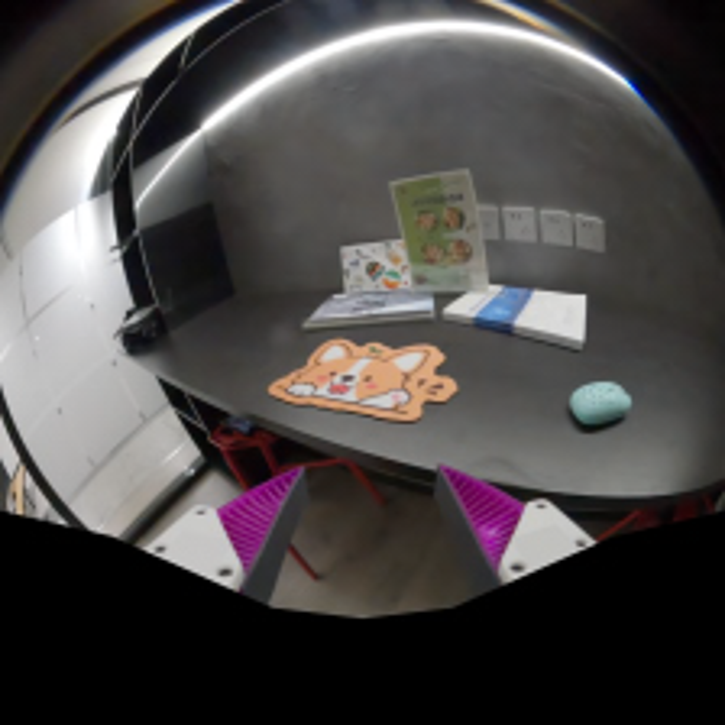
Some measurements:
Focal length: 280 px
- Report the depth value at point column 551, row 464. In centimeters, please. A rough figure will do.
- ~23 cm
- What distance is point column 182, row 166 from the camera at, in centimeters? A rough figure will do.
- ~85 cm
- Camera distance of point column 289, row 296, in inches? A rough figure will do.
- ~39 in
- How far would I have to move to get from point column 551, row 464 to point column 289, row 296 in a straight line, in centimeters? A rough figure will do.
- ~96 cm
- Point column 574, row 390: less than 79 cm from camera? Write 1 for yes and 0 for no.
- 1
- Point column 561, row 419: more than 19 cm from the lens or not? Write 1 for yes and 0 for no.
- 1
